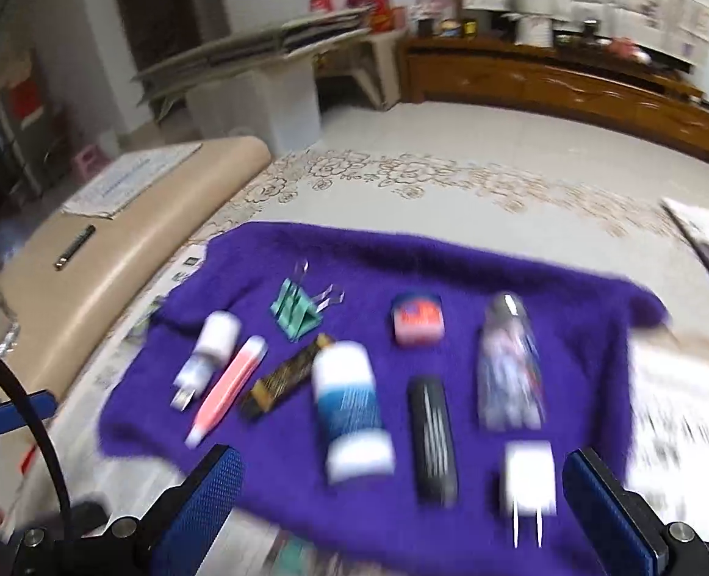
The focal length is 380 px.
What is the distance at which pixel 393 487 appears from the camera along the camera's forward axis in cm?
18.7

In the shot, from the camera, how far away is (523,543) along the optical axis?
0.466 ft

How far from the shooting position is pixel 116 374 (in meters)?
0.30

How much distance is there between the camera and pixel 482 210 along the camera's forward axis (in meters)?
0.37

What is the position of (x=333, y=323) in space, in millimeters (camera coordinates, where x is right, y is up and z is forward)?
(-16, -27, 282)

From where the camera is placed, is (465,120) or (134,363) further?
(465,120)

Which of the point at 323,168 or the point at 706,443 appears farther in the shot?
the point at 323,168

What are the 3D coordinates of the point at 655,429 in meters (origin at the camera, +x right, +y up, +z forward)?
(0.195, -0.086, 0.173)

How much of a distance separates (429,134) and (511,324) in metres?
1.54

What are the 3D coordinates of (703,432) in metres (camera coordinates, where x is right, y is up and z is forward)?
(0.236, -0.090, 0.158)

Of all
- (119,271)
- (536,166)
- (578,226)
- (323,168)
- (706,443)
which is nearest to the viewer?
(706,443)

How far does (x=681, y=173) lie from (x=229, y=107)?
198.4 cm

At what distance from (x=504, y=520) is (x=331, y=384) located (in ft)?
0.40

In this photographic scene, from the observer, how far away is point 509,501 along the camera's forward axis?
0.486 feet

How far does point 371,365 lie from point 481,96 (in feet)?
6.33

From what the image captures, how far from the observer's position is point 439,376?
23.2 cm

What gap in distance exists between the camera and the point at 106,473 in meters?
0.23

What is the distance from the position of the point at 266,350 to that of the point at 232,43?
4.239ft

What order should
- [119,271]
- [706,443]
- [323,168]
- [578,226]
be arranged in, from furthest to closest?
[323,168]
[119,271]
[578,226]
[706,443]

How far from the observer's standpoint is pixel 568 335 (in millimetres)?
228

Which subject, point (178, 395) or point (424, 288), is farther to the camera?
point (424, 288)

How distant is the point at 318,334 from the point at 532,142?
5.015 ft

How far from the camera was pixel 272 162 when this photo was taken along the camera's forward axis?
21.56 inches
